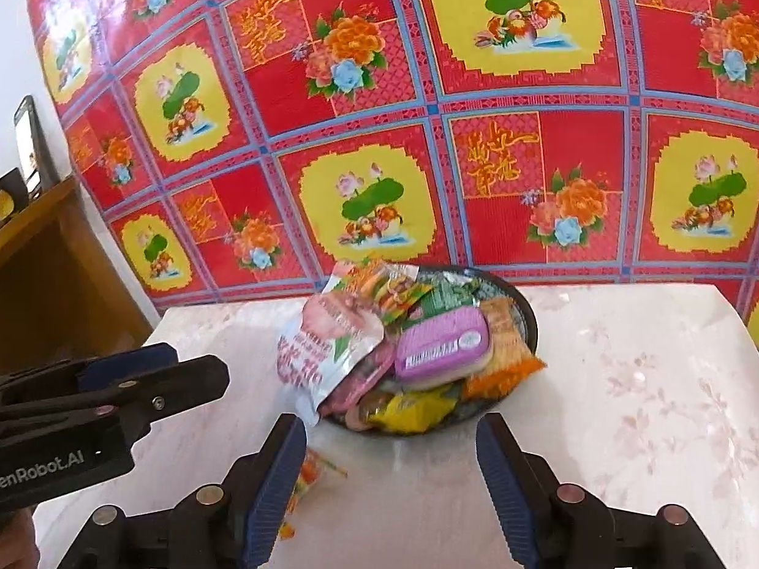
**Does the purple tin at x=441, y=351 measure under 7.6 cm across?**
Yes.

**From the dark plate at x=527, y=311 to the purple tin at x=441, y=351: what is the 3D move in camera-relative left/right, up/down and forward/back? Give it in cm. No need to be exact.**
Left 7 cm, down 2 cm, back 5 cm.

